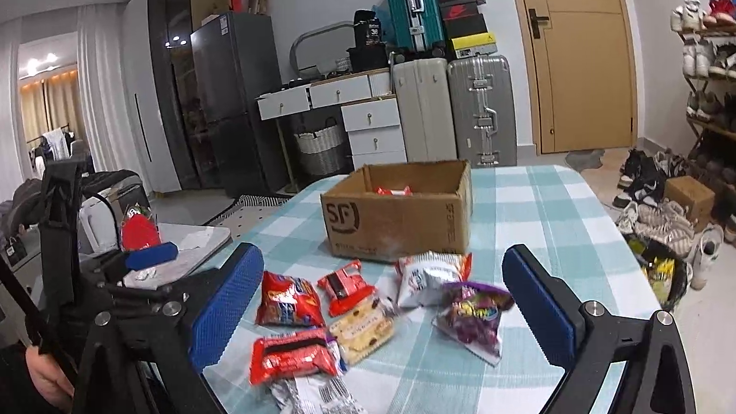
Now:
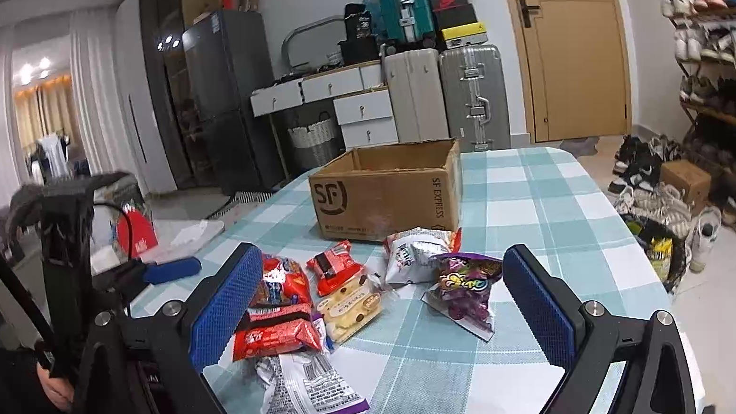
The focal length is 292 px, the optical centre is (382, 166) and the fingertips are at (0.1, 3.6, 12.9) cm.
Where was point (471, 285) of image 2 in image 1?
[482, 314]
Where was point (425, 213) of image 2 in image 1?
[437, 237]
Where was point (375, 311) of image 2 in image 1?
[388, 335]
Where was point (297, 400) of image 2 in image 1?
out of view
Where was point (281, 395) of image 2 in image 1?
out of view
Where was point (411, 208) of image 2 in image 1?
[423, 232]
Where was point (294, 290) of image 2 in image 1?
[307, 310]
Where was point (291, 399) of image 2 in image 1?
out of view
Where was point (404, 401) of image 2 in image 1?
out of view
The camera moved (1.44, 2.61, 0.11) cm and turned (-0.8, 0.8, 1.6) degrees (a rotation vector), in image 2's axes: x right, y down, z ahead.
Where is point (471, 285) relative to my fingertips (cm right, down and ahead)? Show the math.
Same point in image 1: (482, 314)
Lens distortion: too large to triangulate
Depth ~ 24.4 cm
Right of the camera ~ 8.1 cm
Down from the camera ~ 10.9 cm
Offset = (right, down, depth) - fingertips = (8.1, 10.9, 24.4) - (0.1, 3.6, 12.9) = (8.0, 7.3, 11.5) cm
Between the fingers? no
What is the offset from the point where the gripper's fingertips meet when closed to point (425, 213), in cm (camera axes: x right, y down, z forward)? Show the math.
Same point in image 1: (437, 237)
Lens distortion: too large to triangulate
Depth ~ 38.8 cm
Right of the camera = (x - centre x) * depth / focal length = (425 - 382) * 38.8 / 292 = 5.7 cm
Down from the camera = (y - centre y) * depth / focal length = (213 - 166) * 38.8 / 292 = 6.2 cm
Offset = (right, down, depth) - fingertips = (5.7, 6.2, 38.8) - (0.1, 3.6, 12.9) = (5.6, 2.6, 25.9) cm
Between the fingers? no
